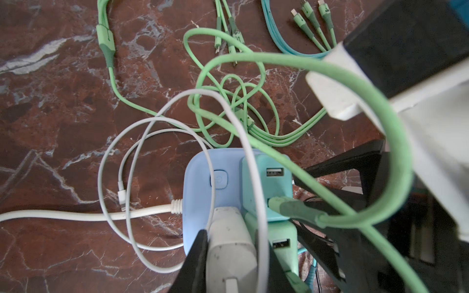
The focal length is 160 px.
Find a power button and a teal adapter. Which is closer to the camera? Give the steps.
Power button: at (220, 174), depth: about 13.9 cm
Teal adapter: at (276, 175), depth: about 10.7 cm
Depths: 10.7 < 13.9
Closer to the camera: teal adapter
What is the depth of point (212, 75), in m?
0.19
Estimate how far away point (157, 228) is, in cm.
17.0
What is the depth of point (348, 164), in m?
0.13
